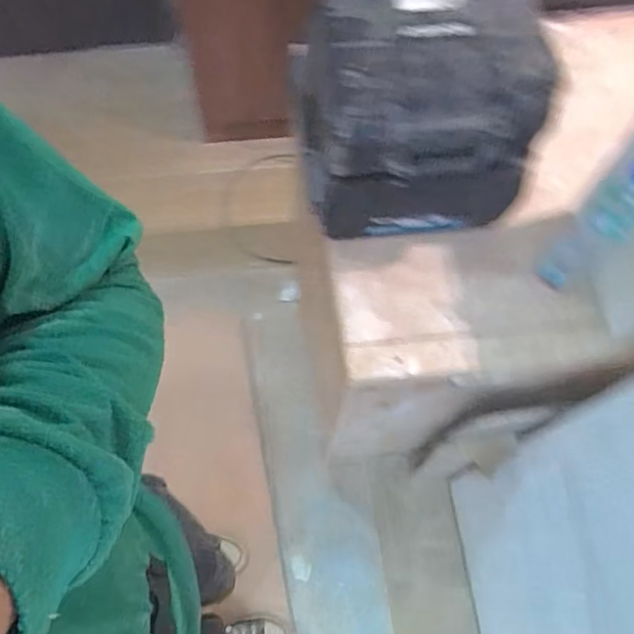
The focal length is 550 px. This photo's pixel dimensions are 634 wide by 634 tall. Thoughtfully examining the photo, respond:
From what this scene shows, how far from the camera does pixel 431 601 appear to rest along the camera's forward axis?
53.79 inches

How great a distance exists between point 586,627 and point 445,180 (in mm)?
745

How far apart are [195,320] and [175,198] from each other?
505 millimetres

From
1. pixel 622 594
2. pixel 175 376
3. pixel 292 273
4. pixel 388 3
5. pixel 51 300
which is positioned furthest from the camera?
pixel 292 273

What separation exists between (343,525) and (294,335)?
20.84 inches

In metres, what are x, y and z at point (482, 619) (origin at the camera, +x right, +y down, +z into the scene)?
(0.326, 0.599, 1.111)

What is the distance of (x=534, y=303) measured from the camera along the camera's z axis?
2.707ft

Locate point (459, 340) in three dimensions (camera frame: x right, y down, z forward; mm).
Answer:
(201, 35, 806)

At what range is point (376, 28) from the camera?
0.68m

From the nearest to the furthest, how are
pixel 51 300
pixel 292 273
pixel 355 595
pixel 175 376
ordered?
1. pixel 51 300
2. pixel 355 595
3. pixel 175 376
4. pixel 292 273

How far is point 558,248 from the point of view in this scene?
0.85 metres

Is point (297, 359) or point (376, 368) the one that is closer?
point (376, 368)

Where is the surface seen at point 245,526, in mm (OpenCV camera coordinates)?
(-182, 529, 1377)

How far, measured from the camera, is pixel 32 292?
242 millimetres

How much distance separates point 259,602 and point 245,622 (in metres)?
0.06

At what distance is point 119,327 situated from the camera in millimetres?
258

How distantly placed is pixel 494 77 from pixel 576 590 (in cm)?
81.2

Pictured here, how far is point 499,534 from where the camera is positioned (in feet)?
3.67

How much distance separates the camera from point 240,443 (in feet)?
4.77

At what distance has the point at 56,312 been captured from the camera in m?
0.25

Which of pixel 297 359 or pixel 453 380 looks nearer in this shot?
pixel 453 380

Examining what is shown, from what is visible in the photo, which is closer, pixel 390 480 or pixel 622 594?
pixel 622 594

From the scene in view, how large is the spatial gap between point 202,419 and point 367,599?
60.4cm
